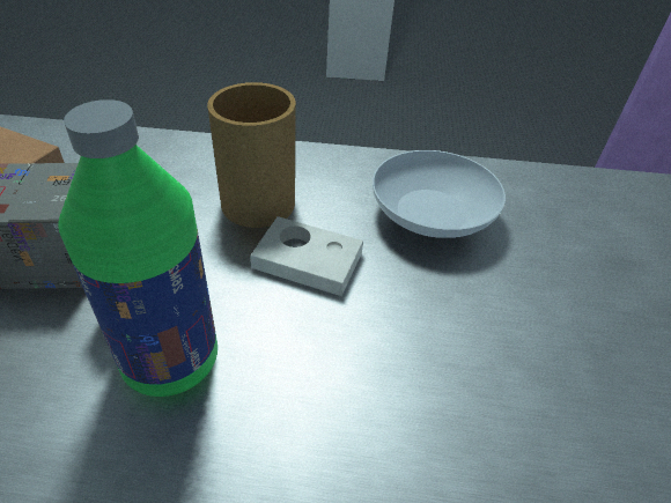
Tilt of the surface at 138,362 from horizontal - 90 deg
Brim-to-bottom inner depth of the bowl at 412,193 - 1 inch
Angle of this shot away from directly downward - 46 deg
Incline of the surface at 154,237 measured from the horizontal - 60 deg
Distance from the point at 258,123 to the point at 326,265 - 5 inches
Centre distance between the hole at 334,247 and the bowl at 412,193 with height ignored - 4 inches
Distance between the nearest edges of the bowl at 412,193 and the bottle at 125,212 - 7 inches
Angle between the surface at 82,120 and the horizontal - 0 deg
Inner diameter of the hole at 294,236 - 1 inch
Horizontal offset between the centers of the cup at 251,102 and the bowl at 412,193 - 6 inches
